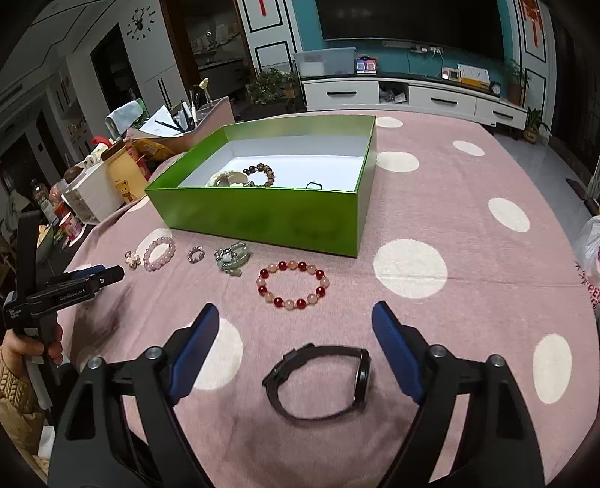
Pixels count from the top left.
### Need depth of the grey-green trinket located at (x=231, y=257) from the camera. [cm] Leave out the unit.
23

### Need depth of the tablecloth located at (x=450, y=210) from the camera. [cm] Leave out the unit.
23

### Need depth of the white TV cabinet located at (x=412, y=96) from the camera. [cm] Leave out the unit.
136

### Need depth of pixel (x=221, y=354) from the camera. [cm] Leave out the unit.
17

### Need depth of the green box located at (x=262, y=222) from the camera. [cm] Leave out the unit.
22

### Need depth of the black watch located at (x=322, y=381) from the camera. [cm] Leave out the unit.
14

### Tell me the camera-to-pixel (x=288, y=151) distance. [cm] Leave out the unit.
38

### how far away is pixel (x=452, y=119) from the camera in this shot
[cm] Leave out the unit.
43

